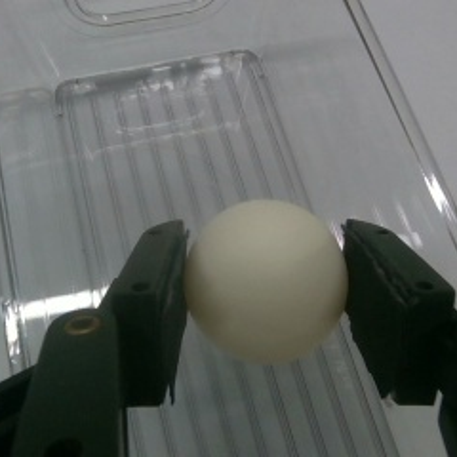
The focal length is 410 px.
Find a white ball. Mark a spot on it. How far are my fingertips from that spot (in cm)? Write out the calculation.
Where the fingertips would meet: at (260, 256), depth ≈ 11.4 cm
White ball: at (265, 265), depth ≈ 8.6 cm
Ahead = object depth - fingertip depth = 8.6 - 11.4 = -2.8 cm
Right of the fingertips ≈ -0.1 cm
Down from the fingertips ≈ 0.0 cm
Total distance = √(ahead² + right² + down²) = √((-2.8)² + (-0.1)² + 0.0²) = 2.8 cm
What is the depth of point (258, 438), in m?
0.145
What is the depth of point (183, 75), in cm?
18.4
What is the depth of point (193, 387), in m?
0.149
